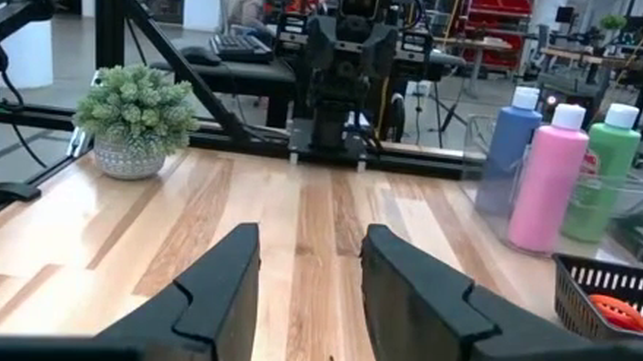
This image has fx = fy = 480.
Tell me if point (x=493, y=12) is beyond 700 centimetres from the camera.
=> no
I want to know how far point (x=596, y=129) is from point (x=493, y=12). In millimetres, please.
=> about 4325 millimetres
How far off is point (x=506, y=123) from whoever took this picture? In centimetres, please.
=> about 63.0 centimetres
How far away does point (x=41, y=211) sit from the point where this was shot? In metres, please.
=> about 0.488 metres
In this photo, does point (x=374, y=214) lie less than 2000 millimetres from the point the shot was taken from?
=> yes
